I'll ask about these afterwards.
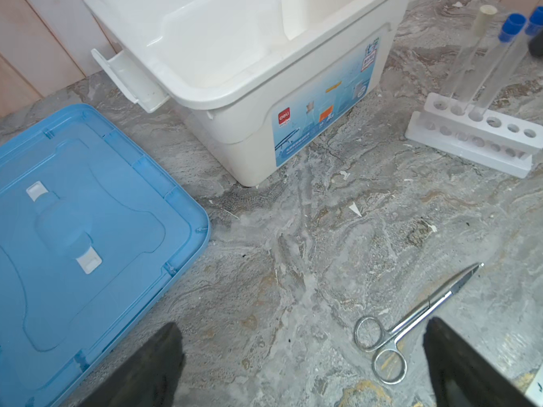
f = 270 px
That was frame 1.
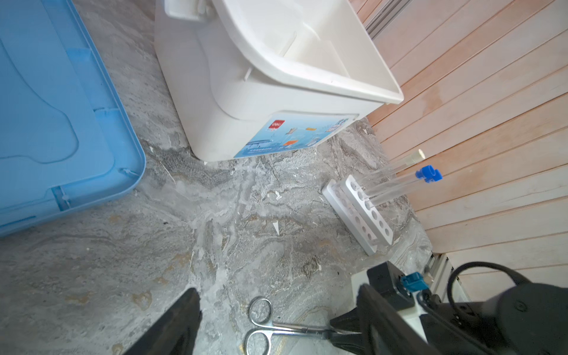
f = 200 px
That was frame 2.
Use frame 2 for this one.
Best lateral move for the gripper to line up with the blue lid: left.
